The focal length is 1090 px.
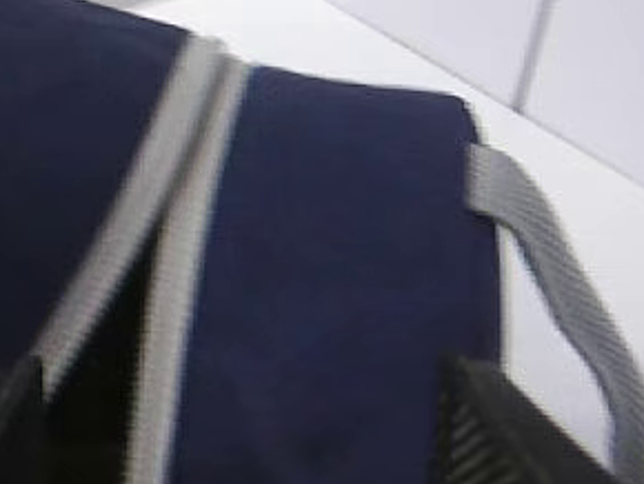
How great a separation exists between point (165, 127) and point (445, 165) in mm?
57

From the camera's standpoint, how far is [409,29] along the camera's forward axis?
2.033 ft

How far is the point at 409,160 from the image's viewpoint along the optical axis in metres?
0.218

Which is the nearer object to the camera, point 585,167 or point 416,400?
point 416,400

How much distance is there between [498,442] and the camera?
0.326 feet

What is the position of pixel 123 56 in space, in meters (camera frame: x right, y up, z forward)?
(-0.039, 0.037, 0.212)

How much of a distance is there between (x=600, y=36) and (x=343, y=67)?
6.16 inches

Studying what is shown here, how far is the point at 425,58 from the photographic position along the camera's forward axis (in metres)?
0.626

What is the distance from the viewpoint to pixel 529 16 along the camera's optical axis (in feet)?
1.816

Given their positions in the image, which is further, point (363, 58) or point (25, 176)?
point (363, 58)

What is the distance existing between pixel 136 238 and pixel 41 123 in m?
0.029

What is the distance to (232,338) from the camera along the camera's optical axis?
0.621 ft

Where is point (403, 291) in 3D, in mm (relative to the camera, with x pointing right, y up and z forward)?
(15, -9, 199)

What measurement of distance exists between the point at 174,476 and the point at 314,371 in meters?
0.030

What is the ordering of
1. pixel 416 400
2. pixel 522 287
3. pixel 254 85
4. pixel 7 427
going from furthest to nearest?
pixel 522 287
pixel 254 85
pixel 416 400
pixel 7 427

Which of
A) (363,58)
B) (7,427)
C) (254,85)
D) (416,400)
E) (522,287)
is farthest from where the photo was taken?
(363,58)

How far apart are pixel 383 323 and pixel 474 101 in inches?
16.60

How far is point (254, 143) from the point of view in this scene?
217mm

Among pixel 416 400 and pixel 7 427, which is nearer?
pixel 7 427

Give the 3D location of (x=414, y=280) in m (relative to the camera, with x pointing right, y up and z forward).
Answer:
(0.017, -0.007, 0.200)

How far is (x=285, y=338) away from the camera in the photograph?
19.1 cm

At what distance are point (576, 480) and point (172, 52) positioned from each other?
147 mm

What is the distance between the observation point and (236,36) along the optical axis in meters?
0.652
